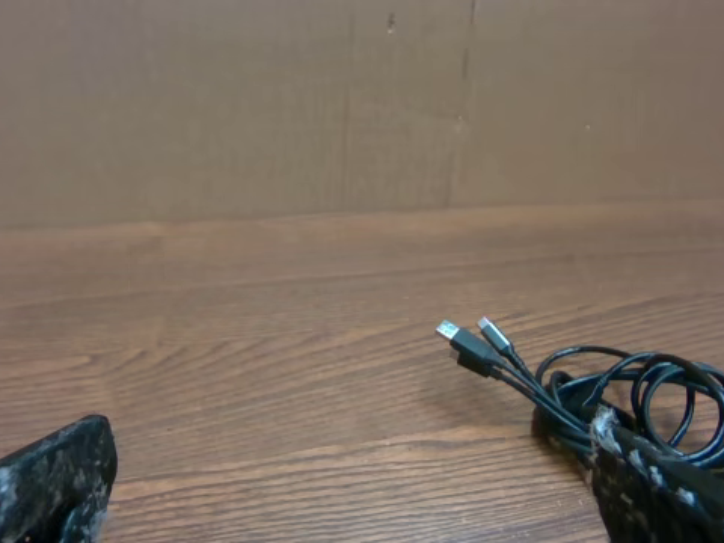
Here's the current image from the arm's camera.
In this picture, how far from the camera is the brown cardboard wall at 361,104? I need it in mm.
580 millimetres
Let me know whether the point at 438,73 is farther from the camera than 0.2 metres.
yes
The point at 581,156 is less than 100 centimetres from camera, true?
yes
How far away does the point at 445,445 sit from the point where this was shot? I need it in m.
0.311 metres
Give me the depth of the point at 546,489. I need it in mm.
287 millimetres
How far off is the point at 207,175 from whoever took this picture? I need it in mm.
573 millimetres
